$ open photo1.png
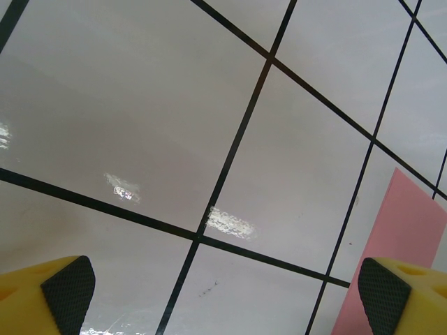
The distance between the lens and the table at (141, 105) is 11.7 cm.
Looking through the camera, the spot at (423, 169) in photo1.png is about 22.6 cm away.
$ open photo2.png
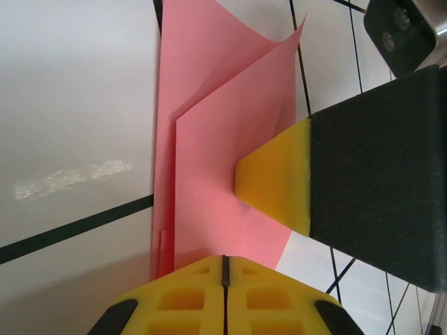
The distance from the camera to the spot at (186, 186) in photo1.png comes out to 12.9 cm.
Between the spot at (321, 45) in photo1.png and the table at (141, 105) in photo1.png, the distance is 11.4 cm.
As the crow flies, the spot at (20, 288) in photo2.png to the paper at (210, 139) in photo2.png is 7.8 cm.
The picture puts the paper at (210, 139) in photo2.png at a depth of 11.5 cm.
